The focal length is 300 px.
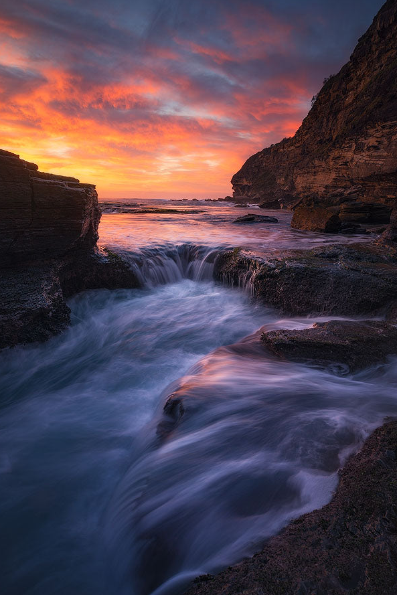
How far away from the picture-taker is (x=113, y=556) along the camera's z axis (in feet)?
6.45

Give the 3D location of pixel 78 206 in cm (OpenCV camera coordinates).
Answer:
(-250, -188, 634)

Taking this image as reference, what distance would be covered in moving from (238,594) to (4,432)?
3.33 meters

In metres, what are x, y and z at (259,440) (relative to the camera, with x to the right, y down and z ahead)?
(0.54, 1.26, 2.56)

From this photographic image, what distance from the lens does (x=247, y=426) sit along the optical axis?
2819mm

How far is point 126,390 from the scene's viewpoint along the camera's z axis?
419 centimetres

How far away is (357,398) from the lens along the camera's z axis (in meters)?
2.79

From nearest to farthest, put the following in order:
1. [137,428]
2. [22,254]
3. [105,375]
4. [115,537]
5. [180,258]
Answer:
1. [115,537]
2. [137,428]
3. [105,375]
4. [22,254]
5. [180,258]

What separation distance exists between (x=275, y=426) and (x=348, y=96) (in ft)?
75.8

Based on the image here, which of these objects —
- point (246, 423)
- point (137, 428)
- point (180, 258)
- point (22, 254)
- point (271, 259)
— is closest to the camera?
point (246, 423)

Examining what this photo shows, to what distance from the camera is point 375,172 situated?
10045mm

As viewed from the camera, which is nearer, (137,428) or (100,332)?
(137,428)

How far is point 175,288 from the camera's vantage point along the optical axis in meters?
8.65

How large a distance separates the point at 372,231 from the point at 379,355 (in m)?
12.8

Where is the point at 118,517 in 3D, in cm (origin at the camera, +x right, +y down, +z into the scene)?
(-63, 174, 225)

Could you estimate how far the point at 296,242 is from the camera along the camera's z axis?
10.9 meters

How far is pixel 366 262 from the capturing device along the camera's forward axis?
21.0 feet

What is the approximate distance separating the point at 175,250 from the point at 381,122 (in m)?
8.62

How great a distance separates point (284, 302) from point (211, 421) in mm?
3690

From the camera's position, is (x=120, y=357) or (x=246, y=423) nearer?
(x=246, y=423)

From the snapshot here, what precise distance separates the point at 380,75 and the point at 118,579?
20.7 m

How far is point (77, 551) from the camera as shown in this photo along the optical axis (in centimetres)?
206

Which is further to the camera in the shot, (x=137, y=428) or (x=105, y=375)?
(x=105, y=375)
